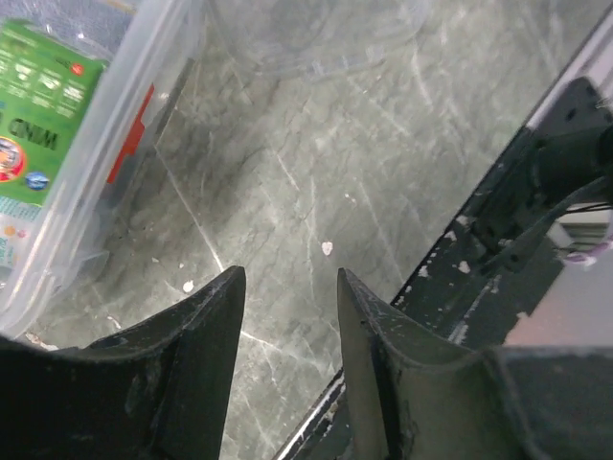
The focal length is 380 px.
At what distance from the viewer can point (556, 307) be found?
362 millimetres

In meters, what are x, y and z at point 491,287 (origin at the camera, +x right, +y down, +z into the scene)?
(0.167, 0.049, 0.335)

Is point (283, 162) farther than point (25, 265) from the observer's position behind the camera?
Yes

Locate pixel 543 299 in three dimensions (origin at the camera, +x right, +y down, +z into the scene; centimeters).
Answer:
(22.9, 6.4, 35.6)

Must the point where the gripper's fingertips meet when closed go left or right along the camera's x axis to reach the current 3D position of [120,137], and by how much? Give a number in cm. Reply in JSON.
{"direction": "left", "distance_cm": 7.1}

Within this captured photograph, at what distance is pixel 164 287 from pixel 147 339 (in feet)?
0.63

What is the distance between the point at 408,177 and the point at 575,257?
0.20m

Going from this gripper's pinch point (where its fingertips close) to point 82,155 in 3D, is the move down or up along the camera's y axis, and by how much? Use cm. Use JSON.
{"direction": "up", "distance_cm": 4.6}

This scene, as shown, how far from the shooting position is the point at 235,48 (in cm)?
26.9

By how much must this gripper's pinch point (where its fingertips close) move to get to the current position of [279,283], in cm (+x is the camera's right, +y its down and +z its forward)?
(-2.1, 1.9, 13.2)

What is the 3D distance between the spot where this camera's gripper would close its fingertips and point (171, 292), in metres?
0.15

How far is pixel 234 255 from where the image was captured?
0.27 meters

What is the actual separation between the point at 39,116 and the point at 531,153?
364 millimetres

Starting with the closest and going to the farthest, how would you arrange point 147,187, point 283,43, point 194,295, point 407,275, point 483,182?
point 194,295
point 147,187
point 283,43
point 407,275
point 483,182

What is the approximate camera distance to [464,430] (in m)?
0.04

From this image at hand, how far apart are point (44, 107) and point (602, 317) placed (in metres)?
0.49

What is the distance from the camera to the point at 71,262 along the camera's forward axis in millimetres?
141

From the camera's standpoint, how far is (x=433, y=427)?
0.171 feet

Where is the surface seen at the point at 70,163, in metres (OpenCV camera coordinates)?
(-0.083, -0.024, 0.131)

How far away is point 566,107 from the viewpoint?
1.160ft

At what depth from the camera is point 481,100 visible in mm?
334

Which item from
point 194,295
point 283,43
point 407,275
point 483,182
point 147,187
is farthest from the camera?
point 483,182

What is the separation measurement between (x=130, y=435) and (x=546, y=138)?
0.39 meters

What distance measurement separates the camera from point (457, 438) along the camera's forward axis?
0.04 m

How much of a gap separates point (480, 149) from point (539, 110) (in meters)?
0.08

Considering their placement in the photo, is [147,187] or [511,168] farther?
[511,168]

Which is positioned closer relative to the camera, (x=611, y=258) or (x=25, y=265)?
(x=25, y=265)
